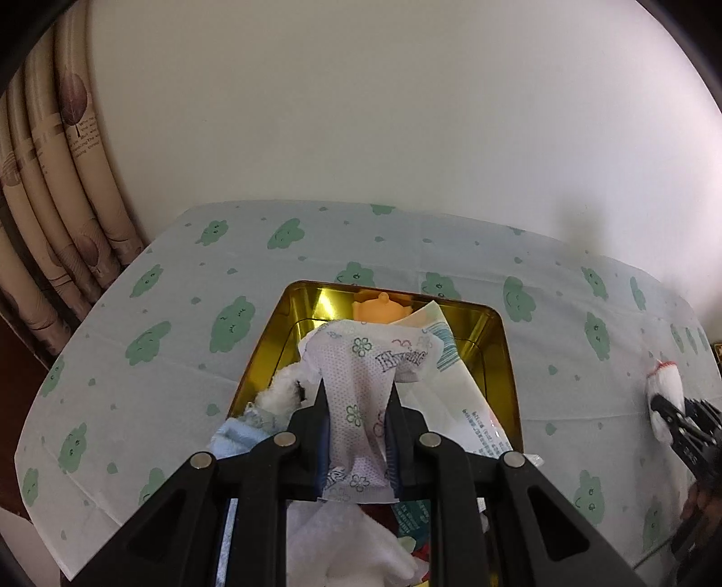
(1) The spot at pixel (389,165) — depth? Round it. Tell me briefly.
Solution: Roughly 35 cm.
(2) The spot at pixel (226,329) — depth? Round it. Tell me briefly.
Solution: Roughly 25 cm.
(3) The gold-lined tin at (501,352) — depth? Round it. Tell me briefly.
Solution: Roughly 19 cm.
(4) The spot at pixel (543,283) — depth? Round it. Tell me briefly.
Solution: Roughly 30 cm.
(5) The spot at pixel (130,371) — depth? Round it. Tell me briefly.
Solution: Roughly 21 cm.
